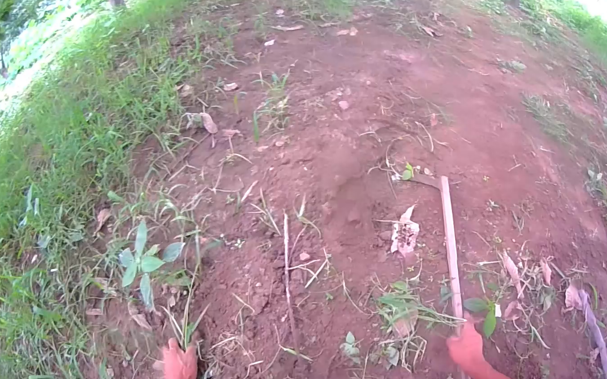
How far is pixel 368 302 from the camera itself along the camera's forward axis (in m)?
0.572

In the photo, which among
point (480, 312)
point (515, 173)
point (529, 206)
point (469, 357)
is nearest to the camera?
point (469, 357)

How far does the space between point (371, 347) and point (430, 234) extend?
331 mm

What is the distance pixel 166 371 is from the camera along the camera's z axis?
1.462ft

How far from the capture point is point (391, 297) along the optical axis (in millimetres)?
576

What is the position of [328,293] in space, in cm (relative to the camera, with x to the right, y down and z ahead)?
(4.8, 21.7, 54.8)

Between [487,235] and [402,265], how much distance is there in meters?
0.283

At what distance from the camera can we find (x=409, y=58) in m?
1.099

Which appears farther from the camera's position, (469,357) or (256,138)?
(256,138)

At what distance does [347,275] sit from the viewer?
0.584 metres

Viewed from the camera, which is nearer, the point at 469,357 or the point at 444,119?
the point at 469,357

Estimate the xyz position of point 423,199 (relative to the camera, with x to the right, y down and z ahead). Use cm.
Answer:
(33.3, 2.4, 72.3)

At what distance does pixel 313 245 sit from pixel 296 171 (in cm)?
21.0

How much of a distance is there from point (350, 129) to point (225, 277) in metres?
0.527

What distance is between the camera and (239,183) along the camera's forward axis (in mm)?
786

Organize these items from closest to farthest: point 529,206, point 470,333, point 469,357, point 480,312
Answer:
point 469,357 < point 470,333 < point 480,312 < point 529,206

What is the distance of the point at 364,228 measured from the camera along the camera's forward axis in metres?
0.649

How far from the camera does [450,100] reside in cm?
97.9

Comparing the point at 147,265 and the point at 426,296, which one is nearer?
the point at 147,265

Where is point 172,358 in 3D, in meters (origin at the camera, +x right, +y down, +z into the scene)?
(-0.299, 0.345, 0.463)

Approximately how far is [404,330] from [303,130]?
0.621 metres

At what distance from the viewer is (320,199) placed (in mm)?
651

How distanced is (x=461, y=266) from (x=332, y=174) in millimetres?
410
